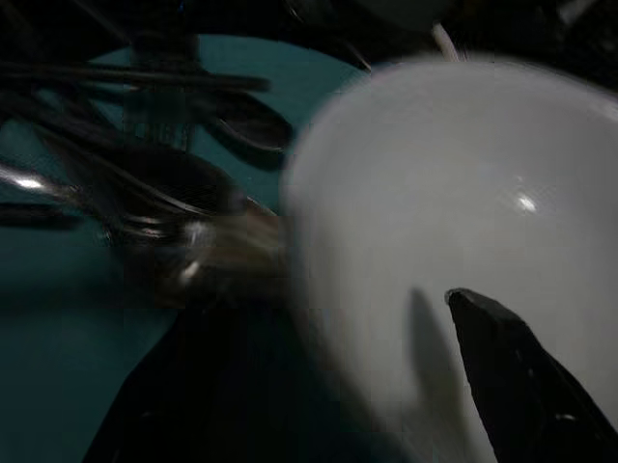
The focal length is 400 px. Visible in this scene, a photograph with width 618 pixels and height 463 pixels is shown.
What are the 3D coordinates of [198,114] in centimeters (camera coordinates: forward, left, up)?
(15.2, 4.4, 4.6)

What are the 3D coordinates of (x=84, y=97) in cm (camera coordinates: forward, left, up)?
(13.9, 8.1, 4.8)

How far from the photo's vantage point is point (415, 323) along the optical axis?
0.128m

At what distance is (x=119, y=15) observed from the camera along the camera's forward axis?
179 mm

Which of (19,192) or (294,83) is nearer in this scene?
(19,192)

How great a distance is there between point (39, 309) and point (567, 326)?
0.167 meters

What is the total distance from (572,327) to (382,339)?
0.073 m

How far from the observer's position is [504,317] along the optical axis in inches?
3.43

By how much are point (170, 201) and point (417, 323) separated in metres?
0.086

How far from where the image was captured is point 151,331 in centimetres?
10.8

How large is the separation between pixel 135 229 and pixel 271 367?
5.3 cm

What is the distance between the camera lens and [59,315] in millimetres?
103

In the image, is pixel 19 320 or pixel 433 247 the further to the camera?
pixel 433 247

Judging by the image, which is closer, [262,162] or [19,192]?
[19,192]

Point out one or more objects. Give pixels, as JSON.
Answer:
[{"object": "bowl", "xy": [463, 193]}]

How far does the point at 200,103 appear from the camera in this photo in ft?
0.499

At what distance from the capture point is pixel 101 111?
14.0cm

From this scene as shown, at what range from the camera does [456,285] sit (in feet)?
0.457
